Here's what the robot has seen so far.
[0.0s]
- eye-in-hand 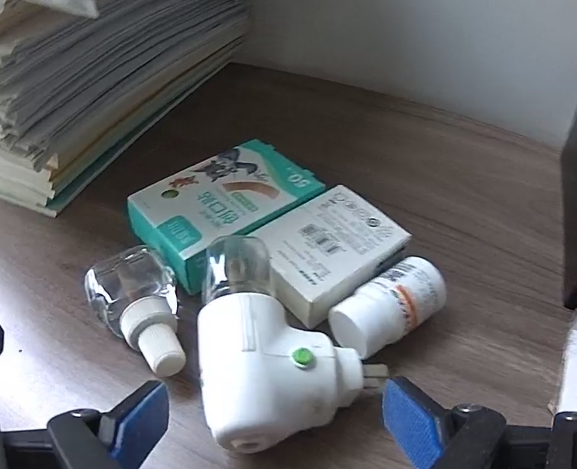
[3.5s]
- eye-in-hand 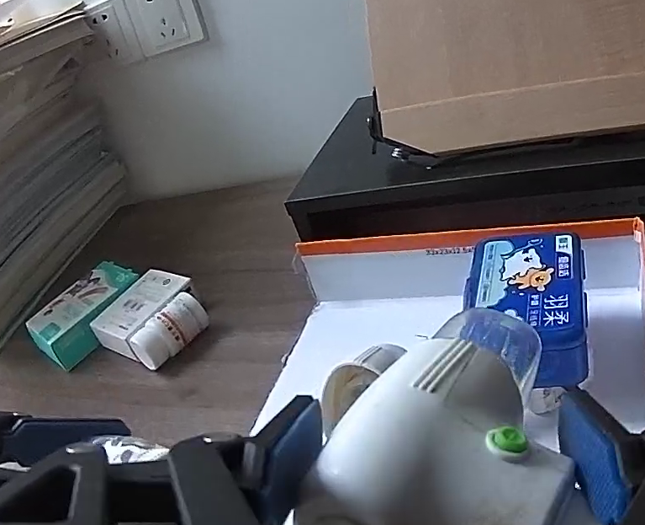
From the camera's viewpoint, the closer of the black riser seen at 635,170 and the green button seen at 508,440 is the green button.
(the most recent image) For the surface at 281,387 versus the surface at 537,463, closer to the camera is the surface at 537,463.
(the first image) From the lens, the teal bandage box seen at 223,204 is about 27.3 centimeters away.
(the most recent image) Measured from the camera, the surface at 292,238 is 56.0 centimeters away.
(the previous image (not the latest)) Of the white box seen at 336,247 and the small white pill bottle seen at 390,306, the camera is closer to the small white pill bottle.
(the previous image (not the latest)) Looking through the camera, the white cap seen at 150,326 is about 21.7 centimeters away.
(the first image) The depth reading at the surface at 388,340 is 22.3 centimeters.
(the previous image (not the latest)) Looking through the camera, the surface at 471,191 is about 34.0 centimeters away.
